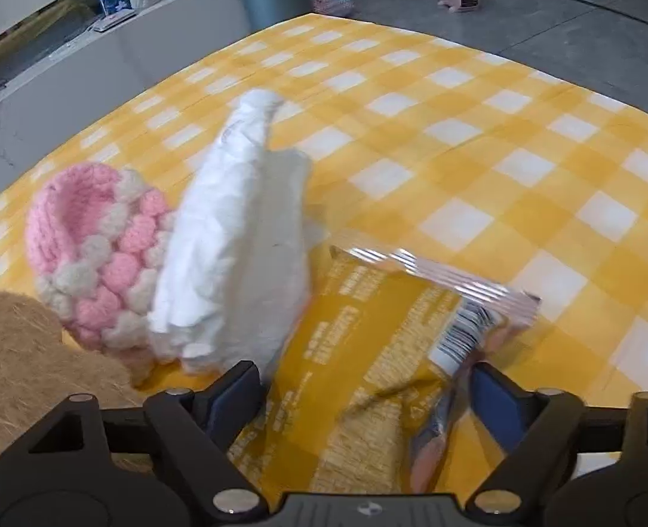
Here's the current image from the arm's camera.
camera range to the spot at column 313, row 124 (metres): 0.306
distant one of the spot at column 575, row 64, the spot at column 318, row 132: spot at column 575, row 64
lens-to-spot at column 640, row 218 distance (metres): 0.194
